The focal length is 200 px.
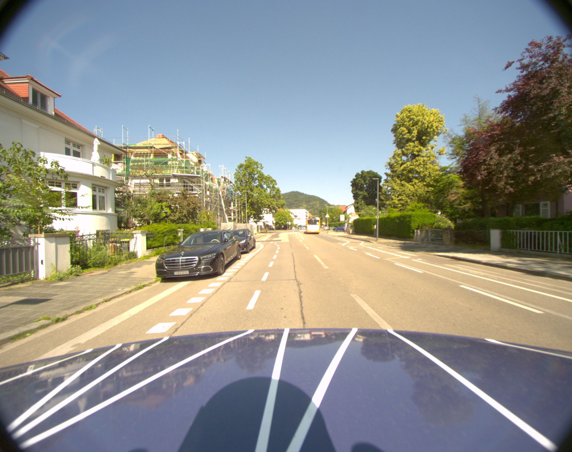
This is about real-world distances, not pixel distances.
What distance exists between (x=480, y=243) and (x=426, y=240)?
3.56 m

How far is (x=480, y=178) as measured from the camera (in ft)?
27.6

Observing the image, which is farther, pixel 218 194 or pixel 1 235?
pixel 218 194

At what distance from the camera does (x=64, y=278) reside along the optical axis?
6.33 meters

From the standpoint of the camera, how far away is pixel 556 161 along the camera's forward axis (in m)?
7.36

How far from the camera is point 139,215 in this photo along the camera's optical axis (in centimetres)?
1876

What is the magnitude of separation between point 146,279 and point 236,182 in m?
38.2

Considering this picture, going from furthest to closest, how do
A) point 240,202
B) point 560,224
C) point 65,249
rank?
point 240,202 > point 560,224 > point 65,249

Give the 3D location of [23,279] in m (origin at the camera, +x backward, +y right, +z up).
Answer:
(-5.99, -7.86, -1.54)

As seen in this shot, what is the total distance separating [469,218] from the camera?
19925 mm

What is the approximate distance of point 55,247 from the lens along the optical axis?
6.31 metres

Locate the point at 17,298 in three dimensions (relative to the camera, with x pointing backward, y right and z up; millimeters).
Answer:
(-4871, -6543, -1704)

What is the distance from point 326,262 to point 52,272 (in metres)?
9.43

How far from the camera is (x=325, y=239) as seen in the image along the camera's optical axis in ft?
77.5

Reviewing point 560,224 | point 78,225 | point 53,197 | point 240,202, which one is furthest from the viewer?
point 240,202

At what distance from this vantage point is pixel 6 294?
5.11 meters

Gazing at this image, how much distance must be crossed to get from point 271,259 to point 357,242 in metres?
13.2

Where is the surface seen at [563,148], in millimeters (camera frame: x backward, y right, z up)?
(-7029, 9673, 2794)

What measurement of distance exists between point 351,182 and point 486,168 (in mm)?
36279

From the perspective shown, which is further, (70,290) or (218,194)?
(218,194)

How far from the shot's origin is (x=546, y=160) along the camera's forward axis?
7505mm

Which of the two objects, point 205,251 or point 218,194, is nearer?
point 205,251

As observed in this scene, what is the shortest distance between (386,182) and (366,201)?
7.71 metres
